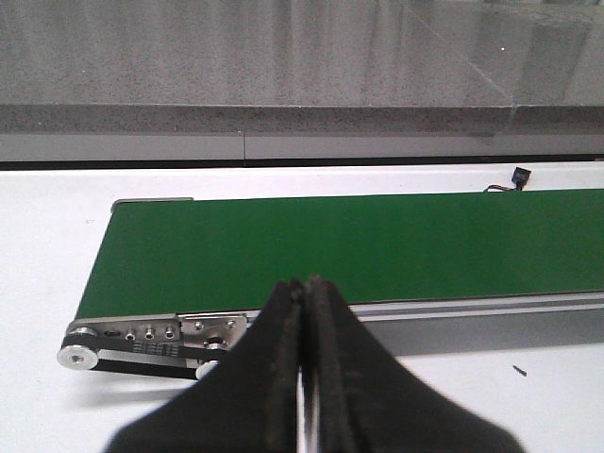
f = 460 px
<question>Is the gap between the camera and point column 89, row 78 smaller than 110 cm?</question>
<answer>yes</answer>
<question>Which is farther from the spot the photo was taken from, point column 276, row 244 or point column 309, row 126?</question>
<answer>The farther one is point column 309, row 126.</answer>
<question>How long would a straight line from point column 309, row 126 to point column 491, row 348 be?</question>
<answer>It comes to 35.3 cm.</answer>
